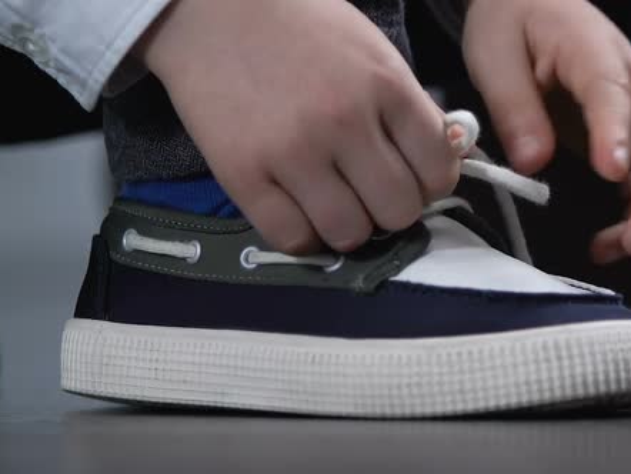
How far is the blue sock at x=183, y=196 to the white rubber sole at x=374, y=370?
A) 20 cm
B) 8 cm
C) 12 cm

C)

depth of the sneaker at x=353, y=321
A) 72 cm
B) 280 cm
C) 114 cm
D) 179 cm

A)

Tell me the distance from the viewpoint to the blue sock at x=183, y=196.
A) 78 cm
B) 24 cm
C) 43 cm
D) 141 cm

A)

